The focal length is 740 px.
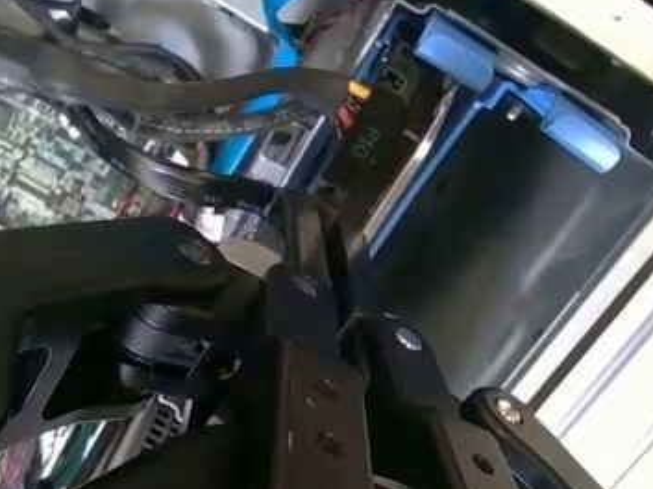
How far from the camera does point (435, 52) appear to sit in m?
0.150

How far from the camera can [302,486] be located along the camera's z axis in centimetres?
7.7

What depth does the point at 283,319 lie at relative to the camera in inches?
4.30

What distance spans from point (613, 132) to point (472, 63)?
0.035 meters

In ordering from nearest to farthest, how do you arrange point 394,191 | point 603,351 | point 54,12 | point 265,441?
1. point 265,441
2. point 394,191
3. point 54,12
4. point 603,351

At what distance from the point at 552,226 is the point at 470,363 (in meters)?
0.043

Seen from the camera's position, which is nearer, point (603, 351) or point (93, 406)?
point (93, 406)

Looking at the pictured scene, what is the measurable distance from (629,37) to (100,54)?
0.666 ft

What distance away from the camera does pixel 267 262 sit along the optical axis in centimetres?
13.2

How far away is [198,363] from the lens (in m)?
0.111

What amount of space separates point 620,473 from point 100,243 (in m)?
0.333

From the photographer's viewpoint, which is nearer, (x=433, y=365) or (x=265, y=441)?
(x=265, y=441)

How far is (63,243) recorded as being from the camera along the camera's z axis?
0.100 meters

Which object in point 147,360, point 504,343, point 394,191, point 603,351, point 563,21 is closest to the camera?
point 147,360

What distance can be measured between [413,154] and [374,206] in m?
0.014

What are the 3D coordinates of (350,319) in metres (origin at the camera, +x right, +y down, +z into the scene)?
(0.004, 0.014, 0.134)

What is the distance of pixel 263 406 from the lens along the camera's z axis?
90mm

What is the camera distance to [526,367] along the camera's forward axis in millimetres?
168

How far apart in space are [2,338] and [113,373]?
29mm

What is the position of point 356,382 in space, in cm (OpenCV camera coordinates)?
(0.4, 1.9, 10.2)

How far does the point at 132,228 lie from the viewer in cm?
11.2

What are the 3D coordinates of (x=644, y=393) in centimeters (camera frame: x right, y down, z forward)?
(14.9, 7.0, 34.9)

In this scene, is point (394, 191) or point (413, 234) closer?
point (394, 191)
